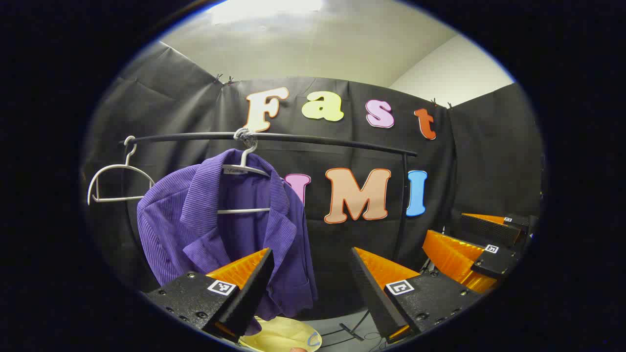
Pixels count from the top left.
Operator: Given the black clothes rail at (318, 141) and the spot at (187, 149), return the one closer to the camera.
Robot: the black clothes rail at (318, 141)
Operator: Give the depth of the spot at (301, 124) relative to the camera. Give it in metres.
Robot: 0.76m
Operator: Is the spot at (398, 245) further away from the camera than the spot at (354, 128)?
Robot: no
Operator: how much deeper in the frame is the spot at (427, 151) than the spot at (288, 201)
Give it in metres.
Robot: 0.38m
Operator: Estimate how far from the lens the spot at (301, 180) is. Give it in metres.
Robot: 0.72m
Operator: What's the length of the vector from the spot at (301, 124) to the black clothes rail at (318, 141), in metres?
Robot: 0.49m
